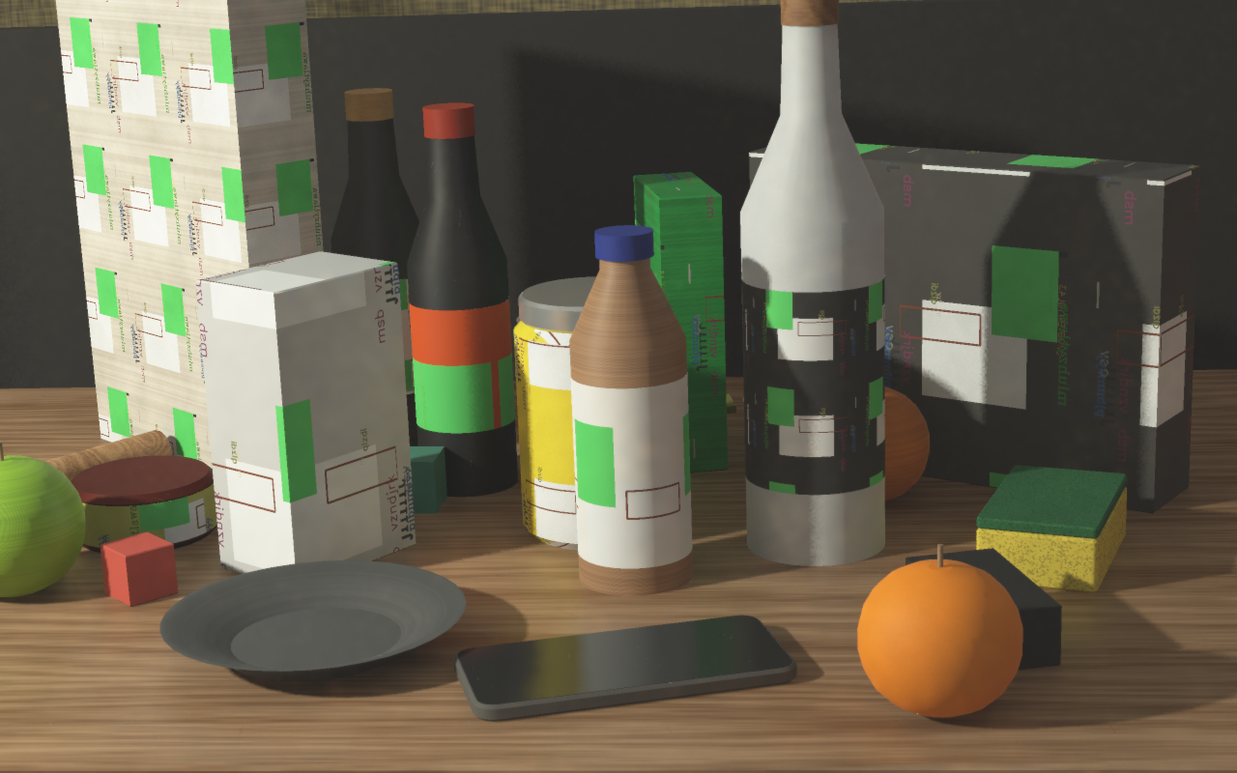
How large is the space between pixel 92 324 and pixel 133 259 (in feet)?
0.263

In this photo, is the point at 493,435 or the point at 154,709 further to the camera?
the point at 493,435

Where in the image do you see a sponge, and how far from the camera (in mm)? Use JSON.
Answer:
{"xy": [1056, 525], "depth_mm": 1064}

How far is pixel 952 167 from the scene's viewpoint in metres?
1.207

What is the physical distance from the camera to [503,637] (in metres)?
1.039

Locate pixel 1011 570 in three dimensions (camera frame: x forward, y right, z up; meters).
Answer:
(1.019, 0.191, -0.089)

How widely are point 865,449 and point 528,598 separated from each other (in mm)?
195

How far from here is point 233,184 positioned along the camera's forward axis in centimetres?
122.7

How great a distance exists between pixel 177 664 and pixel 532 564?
0.210m

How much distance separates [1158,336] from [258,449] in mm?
495

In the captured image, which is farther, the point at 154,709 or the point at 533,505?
the point at 533,505

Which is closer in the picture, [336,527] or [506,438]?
[336,527]

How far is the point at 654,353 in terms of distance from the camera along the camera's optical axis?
1.058 meters

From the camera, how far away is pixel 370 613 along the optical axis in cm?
106.6

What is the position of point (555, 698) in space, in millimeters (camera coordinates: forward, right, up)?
(944, -29, -140)

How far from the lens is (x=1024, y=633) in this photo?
97.1 cm

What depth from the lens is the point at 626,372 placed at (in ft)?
3.468

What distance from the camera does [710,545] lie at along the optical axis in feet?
3.805

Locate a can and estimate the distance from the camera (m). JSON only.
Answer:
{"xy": [148, 500], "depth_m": 1.170}
